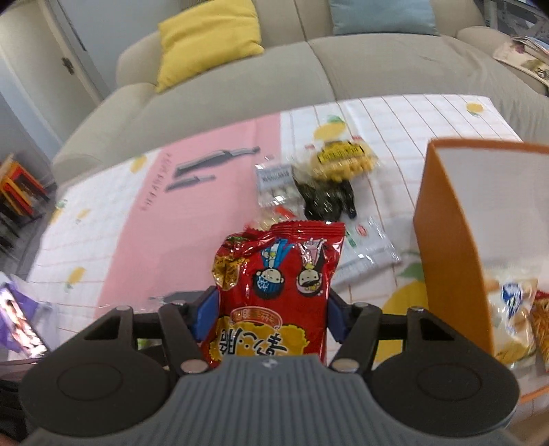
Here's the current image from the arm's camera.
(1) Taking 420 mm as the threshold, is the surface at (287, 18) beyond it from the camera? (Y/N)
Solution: Y
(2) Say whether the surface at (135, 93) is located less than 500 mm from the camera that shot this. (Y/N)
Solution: N
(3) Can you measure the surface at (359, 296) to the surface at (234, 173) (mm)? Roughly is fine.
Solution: Around 274 mm
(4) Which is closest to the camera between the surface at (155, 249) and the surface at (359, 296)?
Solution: The surface at (359, 296)
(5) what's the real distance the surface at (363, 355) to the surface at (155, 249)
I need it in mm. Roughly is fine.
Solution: Around 361 mm
